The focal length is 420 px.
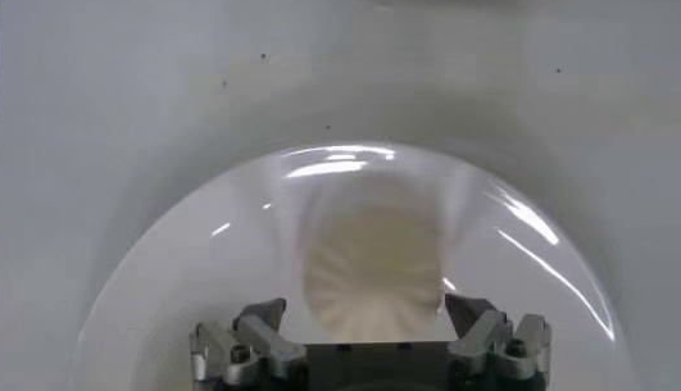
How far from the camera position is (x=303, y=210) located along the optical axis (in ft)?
0.807

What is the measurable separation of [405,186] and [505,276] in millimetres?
80

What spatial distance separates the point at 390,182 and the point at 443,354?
0.111m

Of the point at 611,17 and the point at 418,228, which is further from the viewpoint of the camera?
the point at 611,17

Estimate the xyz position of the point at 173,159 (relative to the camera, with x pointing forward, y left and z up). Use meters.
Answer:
(0.263, 0.102, 0.022)

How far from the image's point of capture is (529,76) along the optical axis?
26.9 centimetres

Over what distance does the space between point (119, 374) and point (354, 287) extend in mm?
140

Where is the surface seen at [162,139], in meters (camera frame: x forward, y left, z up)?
(0.265, 0.109, 0.034)

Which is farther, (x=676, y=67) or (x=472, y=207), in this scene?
(x=676, y=67)

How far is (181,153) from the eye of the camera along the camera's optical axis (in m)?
0.264

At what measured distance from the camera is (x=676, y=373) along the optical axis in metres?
0.252

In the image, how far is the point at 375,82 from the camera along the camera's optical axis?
26.8 cm

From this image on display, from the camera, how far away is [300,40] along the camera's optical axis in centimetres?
27.1

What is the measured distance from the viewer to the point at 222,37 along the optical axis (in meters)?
0.271

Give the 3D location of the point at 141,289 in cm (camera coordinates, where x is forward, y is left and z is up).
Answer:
(23.5, 11.0, -5.2)

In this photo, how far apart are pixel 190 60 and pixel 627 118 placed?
0.281 meters

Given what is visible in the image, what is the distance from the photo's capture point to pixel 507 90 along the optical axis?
0.268 metres

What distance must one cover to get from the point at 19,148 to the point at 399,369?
26.2 centimetres

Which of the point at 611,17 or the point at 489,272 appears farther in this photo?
the point at 611,17

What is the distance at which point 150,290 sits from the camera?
23.7 centimetres

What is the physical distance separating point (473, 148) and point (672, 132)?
132mm
